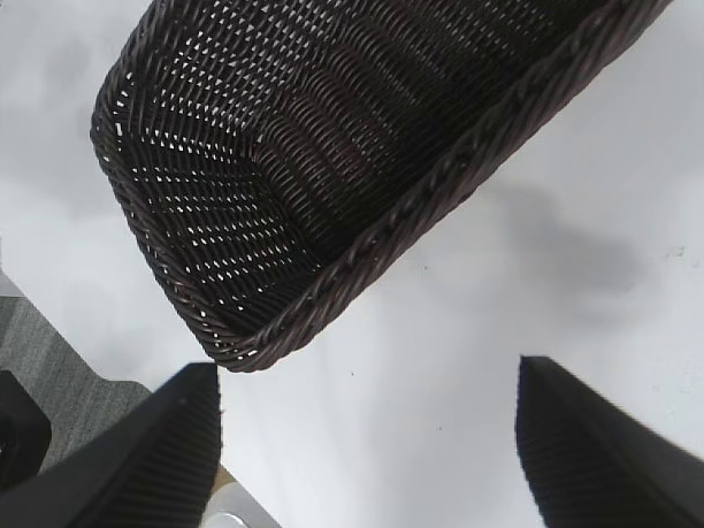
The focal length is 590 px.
What's the distance from my viewpoint to the surface at (312, 56)? No need to be exact. Use a full sentence.
The range from the camera to the surface at (312, 56) is 38cm.
Quick check: how far is the surface at (312, 56) from the surface at (191, 431)? No need to be exact. Use a full sentence.
A string stretched from the surface at (312, 56) to the surface at (191, 431) would measure 31cm.
Work out how far the surface at (572, 132) is from the camera's viewpoint. No need to be exact. Use a full sentence.
The range from the camera to the surface at (572, 132) is 30cm.
Can you tell how far the surface at (367, 505) is from the camera? No need to be exact. Use a full sentence.
The surface at (367, 505) is at a depth of 33cm.
camera distance: the surface at (144, 38) less than the surface at (191, 431)?
no
